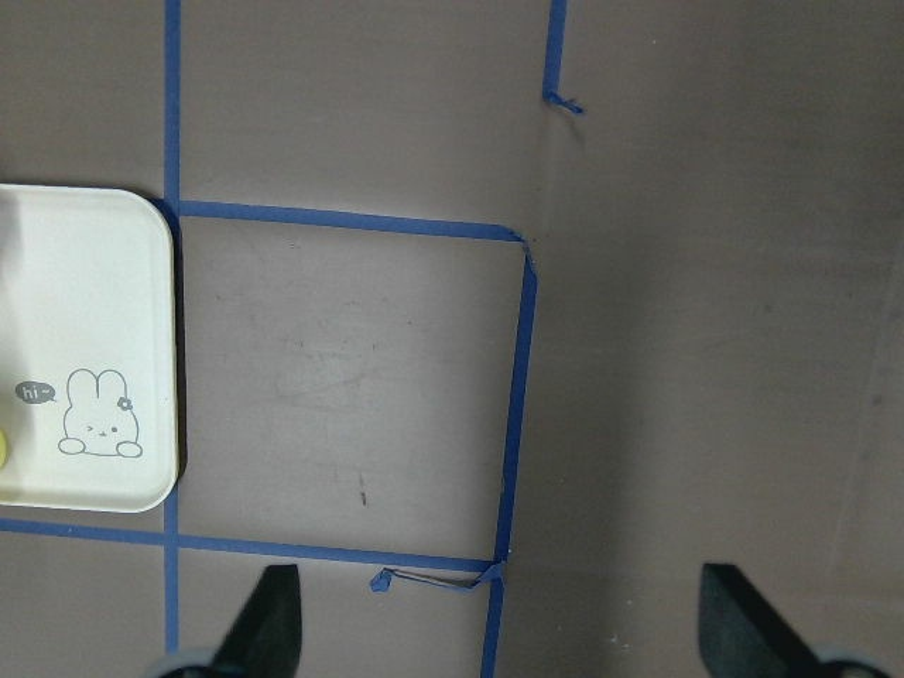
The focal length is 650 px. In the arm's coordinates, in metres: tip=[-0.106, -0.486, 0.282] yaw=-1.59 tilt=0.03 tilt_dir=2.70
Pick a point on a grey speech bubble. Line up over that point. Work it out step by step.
Grey speech bubble: pixel (33, 391)
Going straight down, the gripper lands at: (481, 367)
Offset right in the image ≈ -0.313 m
Offset up in the image ≈ -0.010 m
Image right, in the arm's axes = (cos(yaw), sin(yaw)) = (cos(-1.59), sin(-1.59)) = (-0.019, -1.000)
Image up, in the arm's axes = (-sin(yaw), cos(yaw)) = (1.000, -0.019)
Move = offset right · image right + offset up · image up = -0.313 · (-0.019, -1.000) + (-0.010) · (1.000, -0.019) = (-0.004, 0.313) m
Target = tip + move = (-0.106, -0.486) + (-0.004, 0.313) = (-0.110, -0.173) m
Distance to move = √((-0.004)² + 0.313²) = 0.313 m
Lined up before moving (within 0.02 m)? 0.313 ≥ 0.02, so no
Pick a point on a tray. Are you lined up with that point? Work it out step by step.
Tray: pixel (86, 253)
Going straight down, the gripper lands at: (481, 367)
Offset right in the image ≈ -0.262 m
Offset up in the image ≈ 0.084 m
Image right, in the arm's axes = (cos(yaw), sin(yaw)) = (cos(-1.59), sin(-1.59)) = (-0.019, -1.000)
Image up, in the arm's axes = (-sin(yaw), cos(yaw)) = (1.000, -0.019)
Move = offset right · image right + offset up · image up = -0.262 · (-0.019, -1.000) + 0.084 · (1.000, -0.019) = (0.089, 0.260) m
Target = tip + move = (-0.106, -0.486) + (0.089, 0.260) = (-0.017, -0.226) m
Distance to move = √(0.089² + 0.260²) = 0.275 m
Lined up (within 0.02 m)? 0.275 ≥ 0.02, so no
